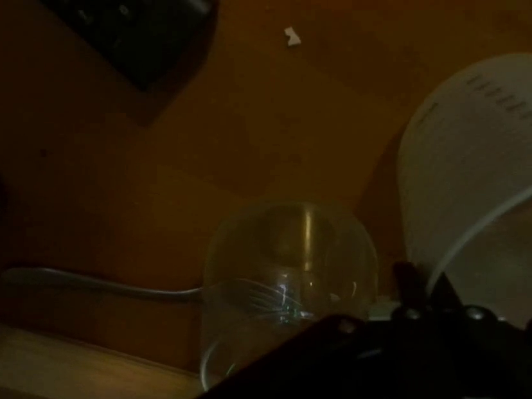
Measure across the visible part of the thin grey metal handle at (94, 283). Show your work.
Physical size ≈ 12.1 cm
Edges: (3, 272), (200, 296)
Apparent size = √((200 − 3)² + (296 − 272)²) = 198 px
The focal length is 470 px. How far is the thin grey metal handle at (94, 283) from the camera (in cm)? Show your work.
Distance from the camera = focal length × physical size ÷ apparent size = 470 × 12.1 ÷ 198 = 28.7 cm
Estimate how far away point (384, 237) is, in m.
0.296
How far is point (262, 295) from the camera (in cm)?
29.4
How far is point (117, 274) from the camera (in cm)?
30.2
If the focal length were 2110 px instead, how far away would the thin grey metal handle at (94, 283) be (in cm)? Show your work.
Distance from the camera = focal length × physical size ÷ apparent size = 2110 × 12.1 ÷ 198 = 128.9 cm
